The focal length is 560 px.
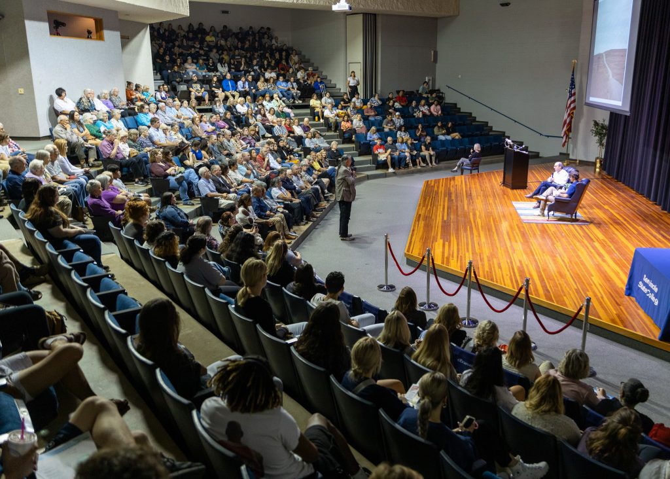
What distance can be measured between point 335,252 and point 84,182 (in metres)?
3.65

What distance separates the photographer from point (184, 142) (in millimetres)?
11078

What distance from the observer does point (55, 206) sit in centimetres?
526

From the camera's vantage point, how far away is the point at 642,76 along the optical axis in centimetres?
1141

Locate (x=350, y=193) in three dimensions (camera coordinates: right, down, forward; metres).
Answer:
(0.24, -0.73, 8.88)

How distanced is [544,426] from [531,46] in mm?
16306

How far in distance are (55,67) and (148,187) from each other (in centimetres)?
411

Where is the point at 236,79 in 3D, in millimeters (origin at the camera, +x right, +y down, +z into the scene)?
(-2972, -4828, 16938)

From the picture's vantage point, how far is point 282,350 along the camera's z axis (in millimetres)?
3414

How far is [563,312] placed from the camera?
585 cm

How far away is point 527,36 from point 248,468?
1753cm

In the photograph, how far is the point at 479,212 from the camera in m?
10.1

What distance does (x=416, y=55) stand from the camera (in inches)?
778

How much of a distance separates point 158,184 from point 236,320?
225 inches

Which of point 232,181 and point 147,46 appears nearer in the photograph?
point 232,181

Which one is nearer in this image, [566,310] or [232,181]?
[566,310]

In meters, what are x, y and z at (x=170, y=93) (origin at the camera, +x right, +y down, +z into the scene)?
(-4.42, -3.93, 15.07)

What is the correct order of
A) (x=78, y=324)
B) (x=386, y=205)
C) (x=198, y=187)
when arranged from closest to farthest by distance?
(x=78, y=324) < (x=198, y=187) < (x=386, y=205)

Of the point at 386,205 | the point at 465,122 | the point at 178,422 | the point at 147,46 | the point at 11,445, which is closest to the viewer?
the point at 11,445

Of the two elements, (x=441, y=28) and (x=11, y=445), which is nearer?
(x=11, y=445)

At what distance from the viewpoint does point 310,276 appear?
15.6 feet

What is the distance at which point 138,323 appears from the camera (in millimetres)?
2895

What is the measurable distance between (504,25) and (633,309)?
14182 millimetres
